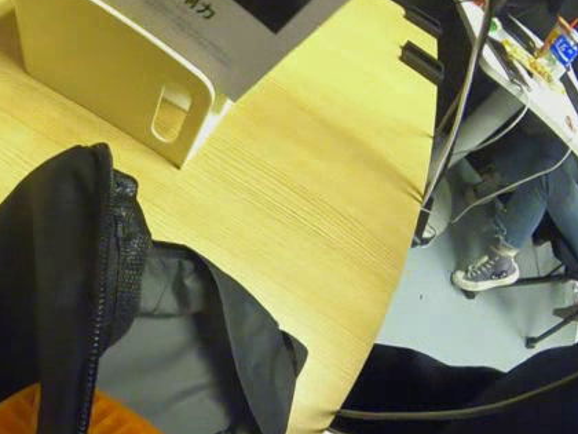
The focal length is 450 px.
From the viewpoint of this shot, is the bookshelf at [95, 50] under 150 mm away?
no
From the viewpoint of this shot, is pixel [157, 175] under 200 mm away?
no
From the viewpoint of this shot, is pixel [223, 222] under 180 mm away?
no
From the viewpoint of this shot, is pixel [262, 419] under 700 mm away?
yes
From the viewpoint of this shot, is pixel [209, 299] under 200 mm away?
no
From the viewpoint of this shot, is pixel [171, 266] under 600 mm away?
yes
